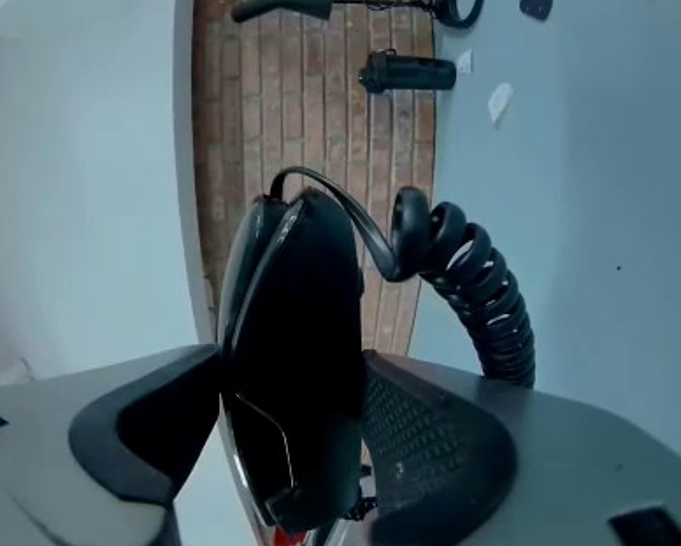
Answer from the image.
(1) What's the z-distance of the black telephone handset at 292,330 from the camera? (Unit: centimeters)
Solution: It's roughly 7.8 cm from the lens.
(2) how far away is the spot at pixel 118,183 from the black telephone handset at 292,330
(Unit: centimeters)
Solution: It comes to 75.3 cm.
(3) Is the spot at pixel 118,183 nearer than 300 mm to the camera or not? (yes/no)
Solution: no
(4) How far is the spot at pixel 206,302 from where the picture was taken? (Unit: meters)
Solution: 0.762 m, roughly.
